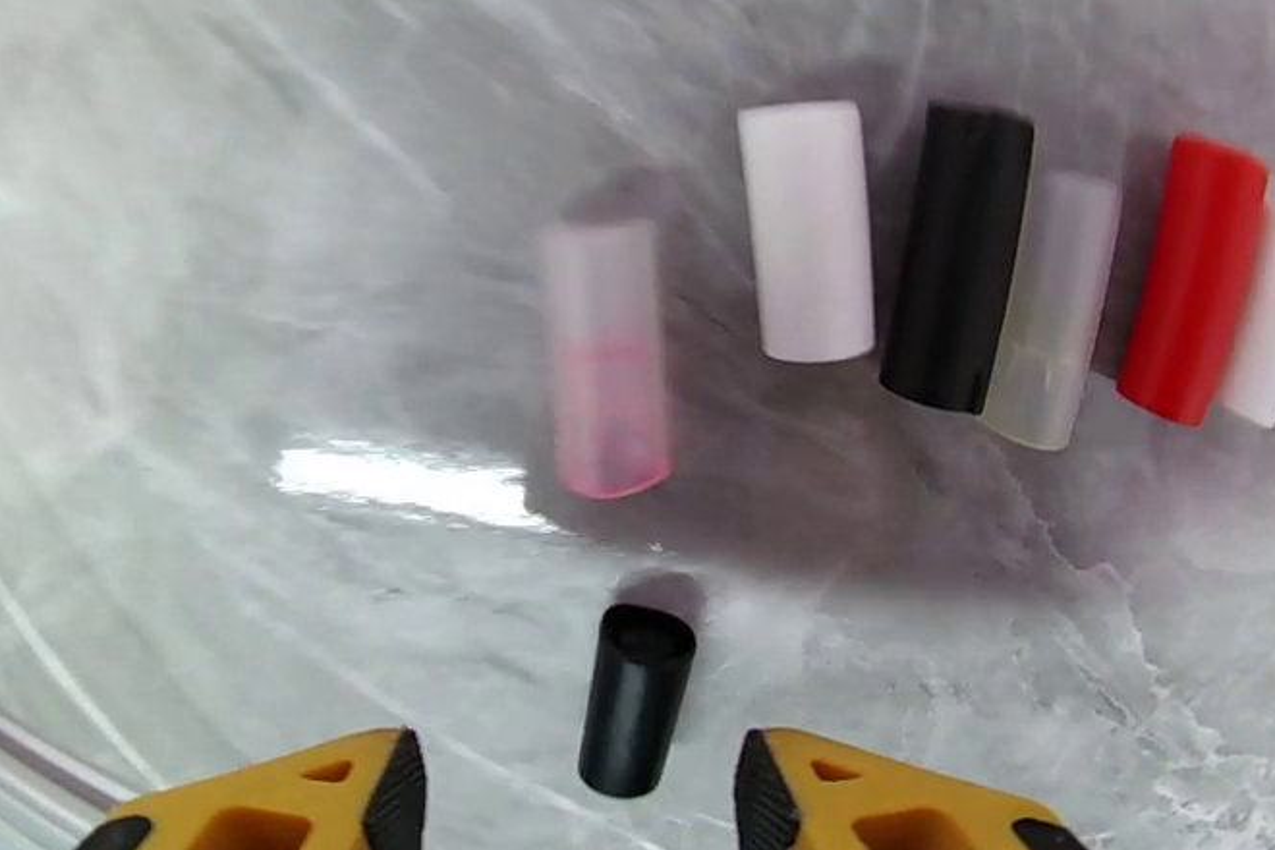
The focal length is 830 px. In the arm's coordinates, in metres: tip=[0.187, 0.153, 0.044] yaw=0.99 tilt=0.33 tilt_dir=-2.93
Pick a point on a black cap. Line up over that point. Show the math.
Black cap: pixel (642, 642)
Where the gripper would land: (639, 641)
Gap right in the image ≈ 0.001 m
Gap up in the image ≈ -0.001 m
Image right, in the arm's axes = (cos(yaw), sin(yaw)) = (cos(0.99), sin(0.99)) = (0.549, 0.836)
Image up, in the arm's axes = (-sin(yaw), cos(yaw)) = (-0.836, 0.549)
Move = gap right · image right + gap up · image up = 0.001 · (0.549, 0.836) + (-0.001) · (-0.836, 0.549) = (0.001, 0.000) m
New position = tip + move = (0.187, 0.153) + (0.001, 0.000) = (0.188, 0.153) m
Distance to move = √(0.001² + 0.000²) = 0.001 m
Lined up before the move (within 0.02 m)? 0.001 < 0.02, so yes
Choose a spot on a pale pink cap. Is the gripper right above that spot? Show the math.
Pale pink cap: pixel (599, 263)
Where the gripper would land: (639, 641)
Gap right in the image ≈ -0.005 m
Gap up in the image ≈ 0.055 m
Image right, in the arm's axes = (cos(yaw), sin(yaw)) = (cos(0.99), sin(0.99)) = (0.549, 0.836)
Image up, in the arm's axes = (-sin(yaw), cos(yaw)) = (-0.836, 0.549)
Move = gap right · image right + gap up · image up = -0.005 · (0.549, 0.836) + 0.055 · (-0.836, 0.549) = (-0.049, 0.026) m
New position = tip + move = (0.187, 0.153) + (-0.049, 0.026) = (0.138, 0.179) m
Distance to move = √((-0.049)² + 0.026²) = 0.055 m
Lined up (within 0.02 m)? 0.055 ≥ 0.02, so no
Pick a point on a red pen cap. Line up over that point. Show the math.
Red pen cap: pixel (1218, 186)
Where the gripper would land: (639, 641)
Gap right in the image ≈ 0.079 m
Gap up in the image ≈ 0.071 m
Image right, in the arm's axes = (cos(yaw), sin(yaw)) = (cos(0.99), sin(0.99)) = (0.549, 0.836)
Image up, in the arm's axes = (-sin(yaw), cos(yaw)) = (-0.836, 0.549)
Move = gap right · image right + gap up · image up = 0.079 · (0.549, 0.836) + 0.071 · (-0.836, 0.549) = (-0.016, 0.105) m
New position = tip + move = (0.187, 0.153) + (-0.016, 0.105) = (0.171, 0.258) m
Distance to move = √((-0.016)² + 0.105²) = 0.106 m
Lined up before the move (within 0.02 m)? 0.106 ≥ 0.02, so no
